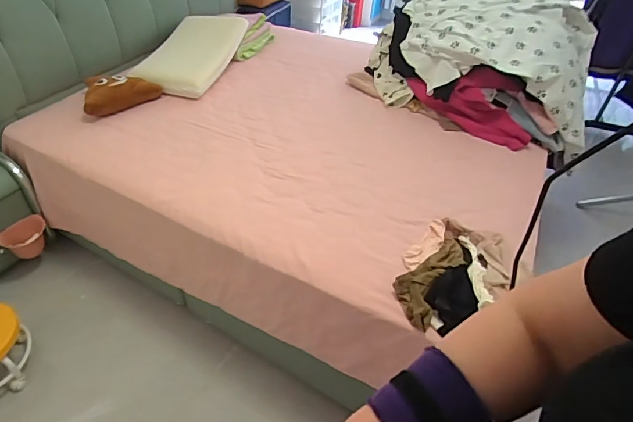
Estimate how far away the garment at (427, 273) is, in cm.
102.6
